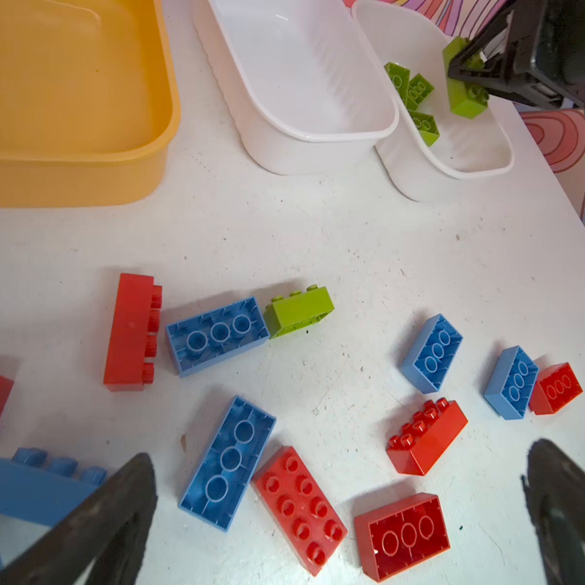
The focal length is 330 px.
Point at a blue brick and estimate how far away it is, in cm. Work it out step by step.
Pixel: (218, 484)
Opposite edges: (206, 451), (252, 474)
Size in pixels = sqrt((252 - 206)^2 + (474 - 451)^2) = 51 px
Real size: about 3.2 cm
Distance from the camera = focal length * real size / size in pixels = 330 * 3.2 / 51 = 20.7 cm
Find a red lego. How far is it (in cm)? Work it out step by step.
Pixel: (299, 506)
Opposite edges: (279, 524), (323, 495)
Size in pixels = sqrt((323 - 279)^2 + (524 - 495)^2) = 53 px
Real size: about 3.2 cm
Distance from the camera = focal length * real size / size in pixels = 330 * 3.2 / 53 = 19.9 cm
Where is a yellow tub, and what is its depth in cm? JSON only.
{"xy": [20, 98], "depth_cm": 25.0}
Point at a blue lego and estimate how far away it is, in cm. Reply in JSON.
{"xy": [429, 358], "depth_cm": 29.0}
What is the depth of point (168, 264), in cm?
25.1
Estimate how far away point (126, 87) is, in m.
0.29
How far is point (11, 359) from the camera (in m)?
0.19
